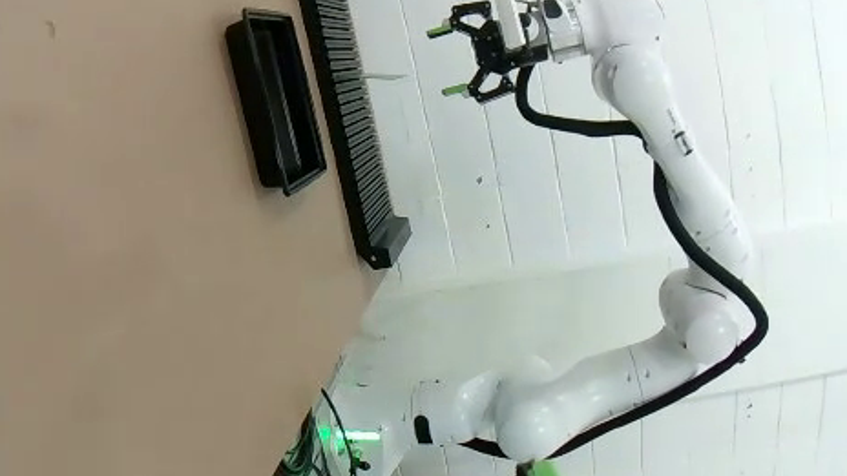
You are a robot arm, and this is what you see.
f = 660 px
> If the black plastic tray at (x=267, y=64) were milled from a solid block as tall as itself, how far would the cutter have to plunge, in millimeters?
21
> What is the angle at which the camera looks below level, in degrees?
10
